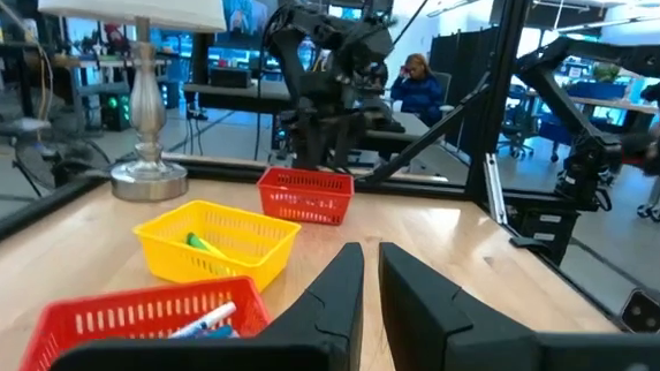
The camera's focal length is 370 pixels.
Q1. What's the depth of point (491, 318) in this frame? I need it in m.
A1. 0.062 m

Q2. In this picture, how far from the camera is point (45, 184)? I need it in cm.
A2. 231.8 cm

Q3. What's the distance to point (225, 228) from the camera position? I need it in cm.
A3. 48.8 cm

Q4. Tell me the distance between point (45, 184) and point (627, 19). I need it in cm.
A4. 595.8 cm

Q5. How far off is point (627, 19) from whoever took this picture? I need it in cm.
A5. 433.8 cm

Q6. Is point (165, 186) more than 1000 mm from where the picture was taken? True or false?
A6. False

